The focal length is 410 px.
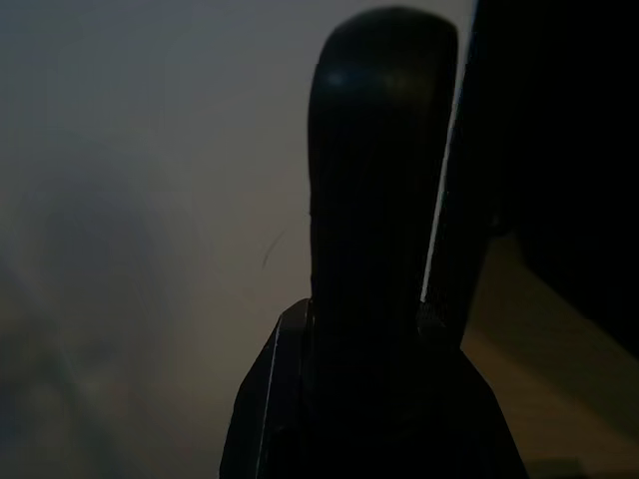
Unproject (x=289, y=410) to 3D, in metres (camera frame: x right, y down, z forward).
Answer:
(-0.005, 0.028, 0.064)

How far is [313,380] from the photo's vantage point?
0.067 meters

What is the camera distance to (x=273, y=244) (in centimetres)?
31.2

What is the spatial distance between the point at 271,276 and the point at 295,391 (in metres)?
0.261

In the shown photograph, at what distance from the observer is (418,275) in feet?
0.213

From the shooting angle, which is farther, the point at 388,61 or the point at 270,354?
the point at 270,354

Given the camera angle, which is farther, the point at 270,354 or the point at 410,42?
the point at 270,354

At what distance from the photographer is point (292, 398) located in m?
0.066

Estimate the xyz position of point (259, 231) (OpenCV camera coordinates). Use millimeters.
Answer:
(-46, -3, 309)

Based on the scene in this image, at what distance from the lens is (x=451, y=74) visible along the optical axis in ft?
0.200

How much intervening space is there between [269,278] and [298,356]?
257 millimetres

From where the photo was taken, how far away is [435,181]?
61 millimetres

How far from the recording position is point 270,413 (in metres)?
0.064

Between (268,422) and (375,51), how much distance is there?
0.055 m

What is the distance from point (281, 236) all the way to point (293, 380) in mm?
242

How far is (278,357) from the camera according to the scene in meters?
0.073

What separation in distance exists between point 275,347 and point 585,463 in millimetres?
1112

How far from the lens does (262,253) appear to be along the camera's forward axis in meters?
0.318

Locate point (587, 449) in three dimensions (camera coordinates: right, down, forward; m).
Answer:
(0.577, 0.463, 0.871)

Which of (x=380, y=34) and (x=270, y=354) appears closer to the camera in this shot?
(x=380, y=34)
